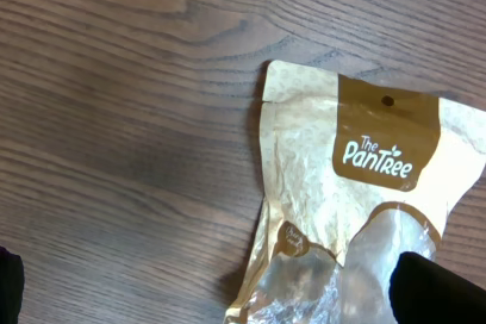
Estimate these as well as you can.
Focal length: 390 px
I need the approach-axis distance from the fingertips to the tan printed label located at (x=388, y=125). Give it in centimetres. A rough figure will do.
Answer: About 14 centimetres.
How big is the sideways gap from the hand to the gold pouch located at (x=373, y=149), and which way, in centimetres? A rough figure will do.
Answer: 10 centimetres to the right.
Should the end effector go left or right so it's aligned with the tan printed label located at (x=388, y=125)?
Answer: Right.
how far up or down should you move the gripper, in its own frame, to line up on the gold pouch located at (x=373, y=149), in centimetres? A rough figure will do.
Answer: 4 centimetres down.
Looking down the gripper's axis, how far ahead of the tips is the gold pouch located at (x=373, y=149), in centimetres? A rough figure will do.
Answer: About 13 centimetres.
